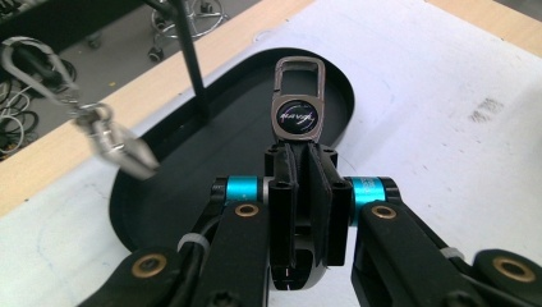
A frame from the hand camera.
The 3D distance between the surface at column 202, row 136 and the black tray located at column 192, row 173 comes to 4.7 centimeters.
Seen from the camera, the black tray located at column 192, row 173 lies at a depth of 30.2 centimeters.
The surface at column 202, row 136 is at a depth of 32.3 centimeters.
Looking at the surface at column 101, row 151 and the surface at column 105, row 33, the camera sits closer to the surface at column 101, row 151.
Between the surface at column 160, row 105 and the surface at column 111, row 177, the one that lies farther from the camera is the surface at column 160, row 105.
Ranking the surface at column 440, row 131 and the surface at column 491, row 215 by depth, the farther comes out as the surface at column 440, row 131.
